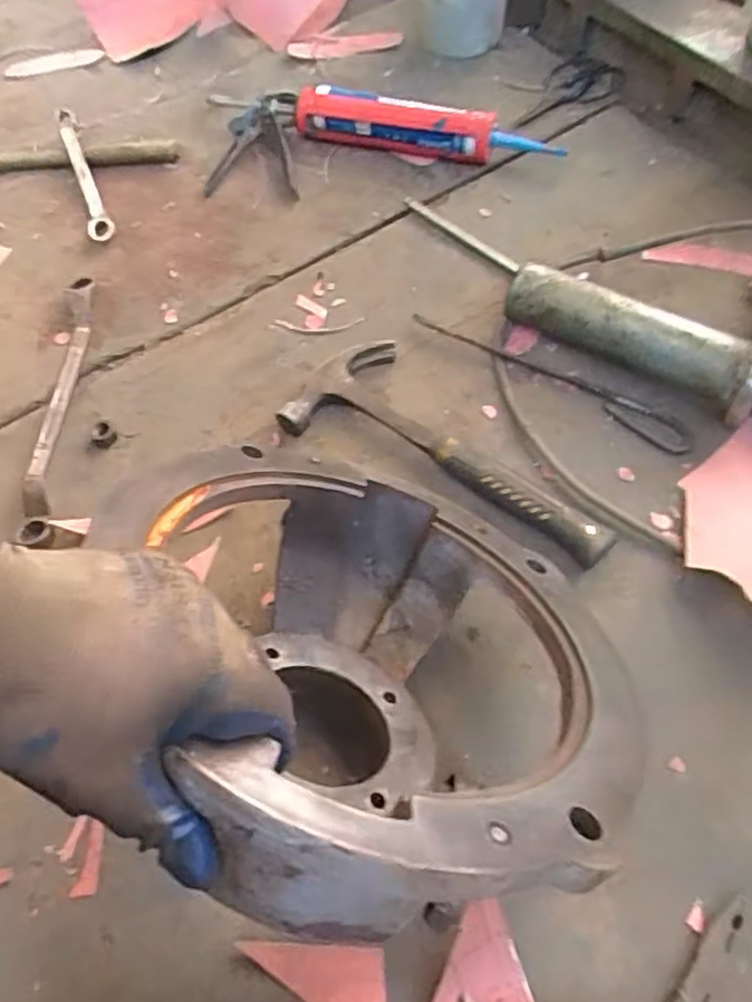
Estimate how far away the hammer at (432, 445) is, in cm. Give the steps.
Edges: (289, 400), (612, 545)
Actual size across the view ≈ 32.8 cm
Size in pixels = √((612 − 289)² + (545 − 400)²) = 354 px
Focal length ≈ 700 px
Distance from the camera = focal length × actual size / size in pixels = 700 × 32.8 / 354 = 64.9 cm
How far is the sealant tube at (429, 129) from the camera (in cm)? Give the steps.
Edges: (295, 109), (565, 150)
Actual size across the view ≈ 33.2 cm
Size in pixels = √((565 − 295)² + (150 − 109)²) = 273 px
Distance from the camera = focal length × actual size / size in pixels = 700 × 33.2 / 273 = 85.1 cm
